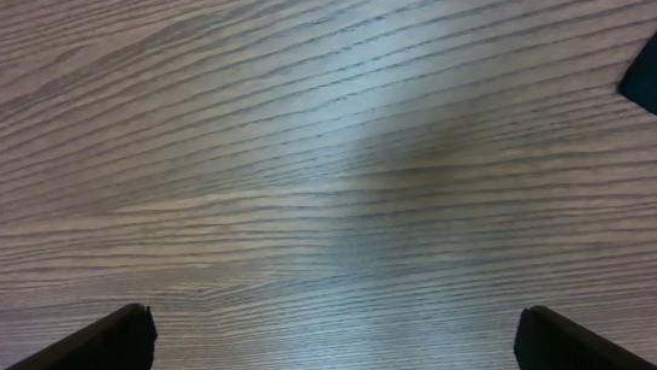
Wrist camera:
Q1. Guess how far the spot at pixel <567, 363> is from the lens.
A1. 7.5 cm.

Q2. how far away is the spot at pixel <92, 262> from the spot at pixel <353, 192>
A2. Roughly 22.2 cm in a straight line.

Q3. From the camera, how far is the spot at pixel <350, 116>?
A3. That's 25.5 cm.

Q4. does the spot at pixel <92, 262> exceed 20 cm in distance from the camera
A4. Yes.

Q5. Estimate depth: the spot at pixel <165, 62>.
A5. Close to 26.8 cm.

